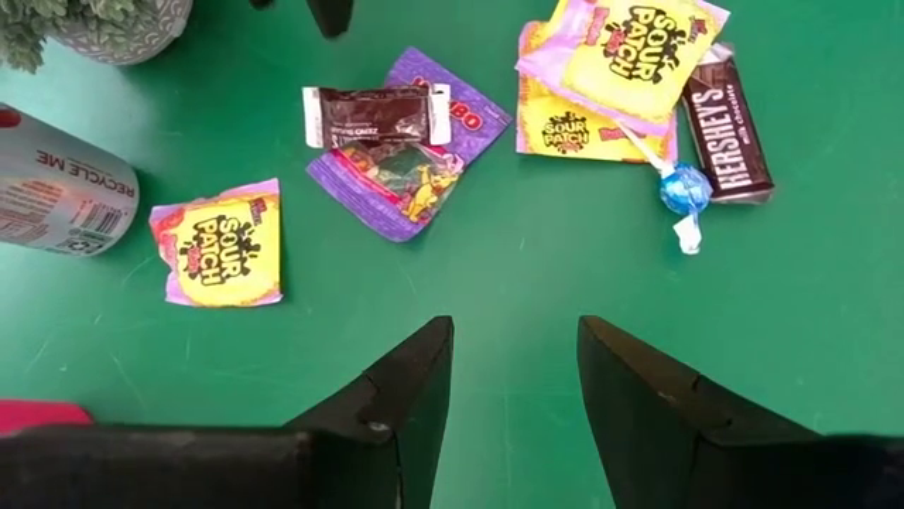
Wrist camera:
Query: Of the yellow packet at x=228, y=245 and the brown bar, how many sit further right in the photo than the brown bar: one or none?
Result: none
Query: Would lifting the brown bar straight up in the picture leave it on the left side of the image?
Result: no
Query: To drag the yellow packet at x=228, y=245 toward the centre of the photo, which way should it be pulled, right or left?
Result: right
